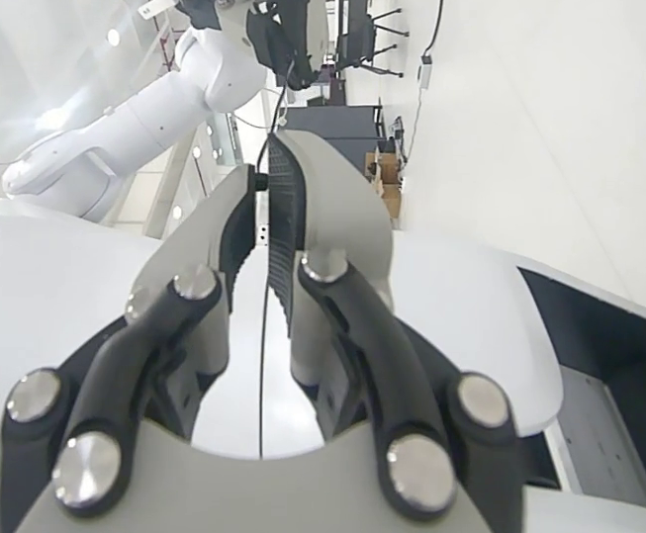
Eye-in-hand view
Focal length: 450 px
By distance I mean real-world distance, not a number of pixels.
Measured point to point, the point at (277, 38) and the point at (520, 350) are 0.3 m apart.
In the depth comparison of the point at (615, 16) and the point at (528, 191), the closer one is the point at (615, 16).
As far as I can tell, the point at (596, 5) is 1.4 m from the camera.
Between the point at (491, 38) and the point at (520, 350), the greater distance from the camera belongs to the point at (491, 38).
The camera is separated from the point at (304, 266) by 0.1 m.
